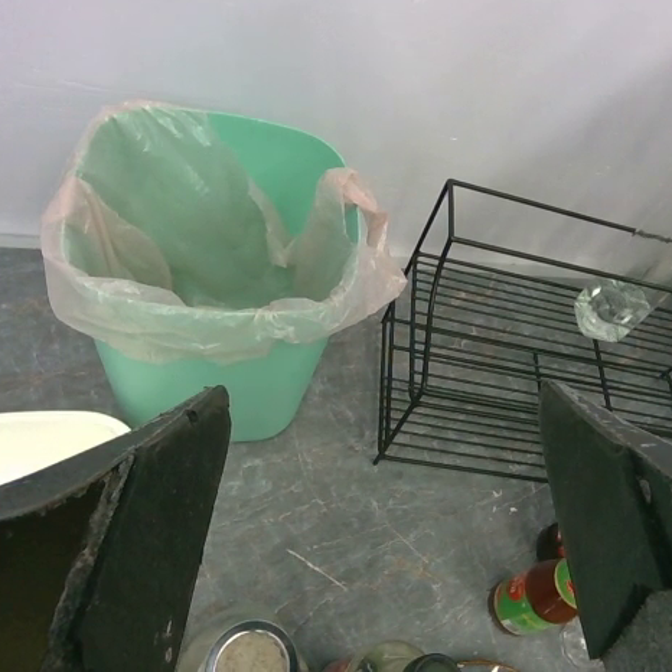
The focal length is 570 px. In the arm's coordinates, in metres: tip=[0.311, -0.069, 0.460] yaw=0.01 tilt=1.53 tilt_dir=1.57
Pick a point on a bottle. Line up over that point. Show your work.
Bottle: at (534, 600)
Going straight down, the gripper lands at: (266, 634)
Error right in the image ≈ 0.233 m
Error up in the image ≈ 0.040 m
Image right, in the arm's axes = (cos(yaw), sin(yaw)) = (cos(0.01), sin(0.01)) = (1.000, 0.010)
Image up, in the arm's axes = (-sin(yaw), cos(yaw)) = (-0.010, 1.000)
Move = error right × image right + error up × image up = 0.233 × (1.000, 0.010) + 0.040 × (-0.010, 1.000) = (0.233, 0.042) m
Goal = tip + move = (0.311, -0.069) + (0.233, 0.042) = (0.544, -0.027) m
Distance to move = √(0.233² + 0.042²) = 0.237 m
Lined up before moving (within 0.02 m)? 0.237 ≥ 0.02, so no
